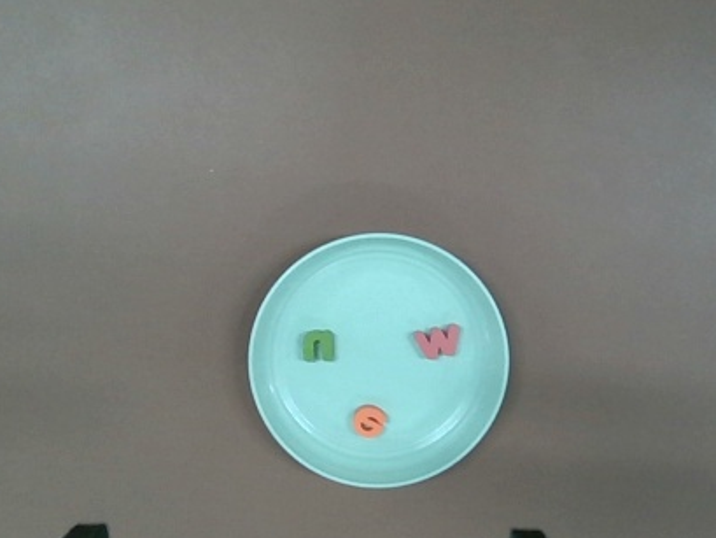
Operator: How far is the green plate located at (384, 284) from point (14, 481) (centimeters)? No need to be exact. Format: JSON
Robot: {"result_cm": 35}
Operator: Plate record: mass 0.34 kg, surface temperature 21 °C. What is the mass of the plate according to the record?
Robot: 0.34 kg
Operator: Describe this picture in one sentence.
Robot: A pale blue-green plate holding three small colored letters, a green n, a pink w and an orange piece, sits on a plain brown surface.
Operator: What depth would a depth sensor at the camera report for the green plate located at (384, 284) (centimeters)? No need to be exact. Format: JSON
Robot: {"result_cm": 53}
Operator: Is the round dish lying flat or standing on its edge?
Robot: It is lying flat.
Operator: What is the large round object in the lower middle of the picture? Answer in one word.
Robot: Plate
